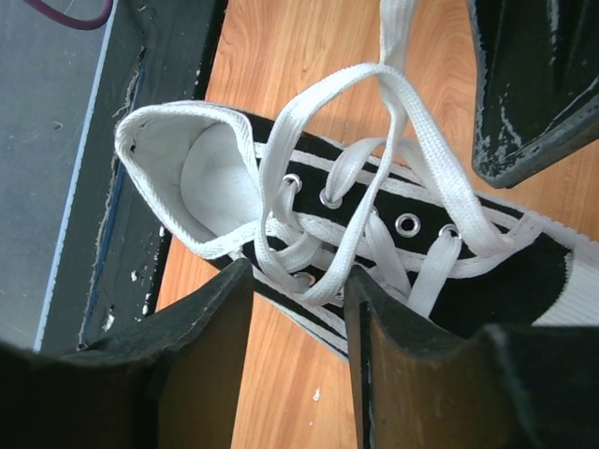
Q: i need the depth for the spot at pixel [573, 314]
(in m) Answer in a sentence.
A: The spot at pixel [573, 314] appears at a camera distance of 0.128 meters.
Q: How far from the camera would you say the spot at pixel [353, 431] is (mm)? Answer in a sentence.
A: The estimated depth of the spot at pixel [353, 431] from the camera is 204 millimeters.
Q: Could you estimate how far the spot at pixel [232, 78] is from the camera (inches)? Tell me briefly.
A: The depth of the spot at pixel [232, 78] is 10.9 inches.
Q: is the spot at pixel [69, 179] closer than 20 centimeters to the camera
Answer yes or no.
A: No
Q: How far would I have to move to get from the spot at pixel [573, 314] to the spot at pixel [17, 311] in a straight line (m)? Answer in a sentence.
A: As the crow flies, the spot at pixel [573, 314] to the spot at pixel [17, 311] is 0.442 meters.
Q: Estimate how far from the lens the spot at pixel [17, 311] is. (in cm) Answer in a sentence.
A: From where the picture was taken, the spot at pixel [17, 311] is about 38.5 centimeters away.
